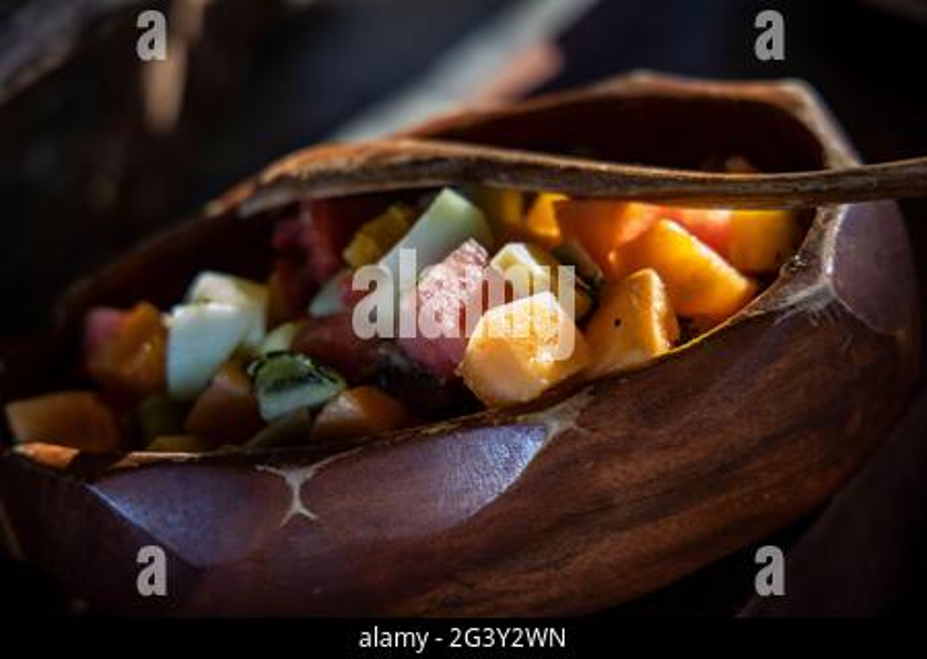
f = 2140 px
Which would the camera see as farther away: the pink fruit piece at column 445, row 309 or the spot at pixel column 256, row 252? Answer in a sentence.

Ranking the pink fruit piece at column 445, row 309 and the spot at pixel column 256, row 252 by depth, the farther comes out as the spot at pixel column 256, row 252.

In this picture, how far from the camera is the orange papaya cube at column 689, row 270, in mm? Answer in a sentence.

From where the picture was taken, the orange papaya cube at column 689, row 270 is about 363 mm away.

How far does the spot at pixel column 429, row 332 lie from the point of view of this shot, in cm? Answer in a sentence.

The depth of the spot at pixel column 429, row 332 is 36.1 cm.

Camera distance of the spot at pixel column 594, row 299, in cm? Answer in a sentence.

The estimated depth of the spot at pixel column 594, row 299 from the camera is 36.5 cm.

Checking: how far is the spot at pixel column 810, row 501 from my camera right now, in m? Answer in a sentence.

The distance from the camera to the spot at pixel column 810, row 501 is 0.367 m.

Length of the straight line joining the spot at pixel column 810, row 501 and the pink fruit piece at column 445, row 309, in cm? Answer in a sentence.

The direct distance between the spot at pixel column 810, row 501 and the pink fruit piece at column 445, row 309 works out to 7.1 cm.

